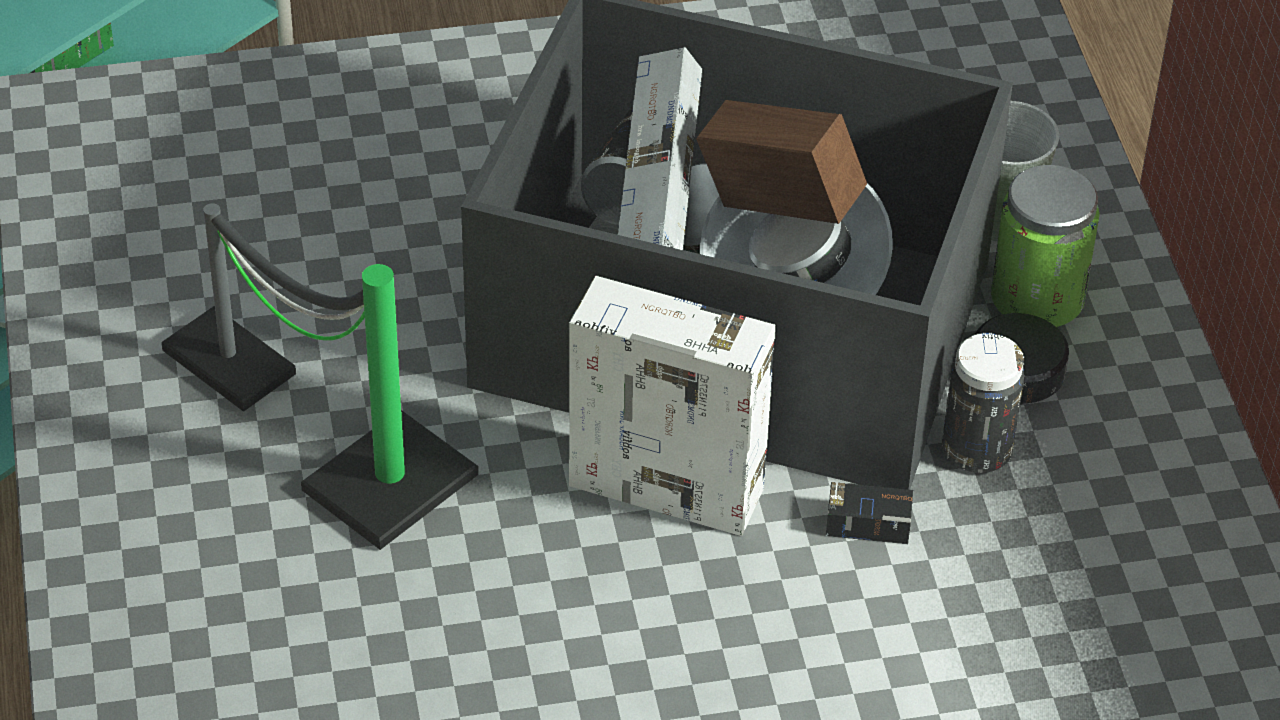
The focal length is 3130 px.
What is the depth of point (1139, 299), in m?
2.846
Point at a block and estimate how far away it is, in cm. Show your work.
Position in the image: (782, 161)
Opposite edges: (701, 151), (862, 172)
Size in pixels = √((862 - 701)² + (172 - 151)²) = 162 px
Real size ≈ 13.7 cm
Depth = focal length · real size / size in pixels = 3130 · 13.7 / 162 = 264.7 cm
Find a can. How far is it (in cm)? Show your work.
Position in the image: (800, 247)
Opposite edges: (749, 244), (850, 253)
Size in pixels = √((850 - 749)² + (253 - 244)²) = 101 px
Real size ≈ 8.8 cm
Depth = focal length · real size / size in pixels = 3130 · 8.8 / 101 = 272.7 cm
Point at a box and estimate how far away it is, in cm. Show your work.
Position in the image: (669, 404)
Opposite edges: (569, 378), (767, 433)
Size in pixels = √((767 - 569)² + (433 - 378)²) = 205 px
Real size ≈ 17.0 cm
Depth = focal length · real size / size in pixels = 3130 · 17.0 / 205 = 259.6 cm
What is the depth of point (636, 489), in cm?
264.9
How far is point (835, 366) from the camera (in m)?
2.592
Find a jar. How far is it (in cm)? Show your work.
Position in the image: (983, 403)
Opposite edges: (948, 398), (1019, 407)
Size in pixels = √((1019 - 948)² + (407 - 398)²) = 72 px
Real size ≈ 6.0 cm
Depth = focal length · real size / size in pixels = 3130 · 6.0 / 72 = 260.8 cm
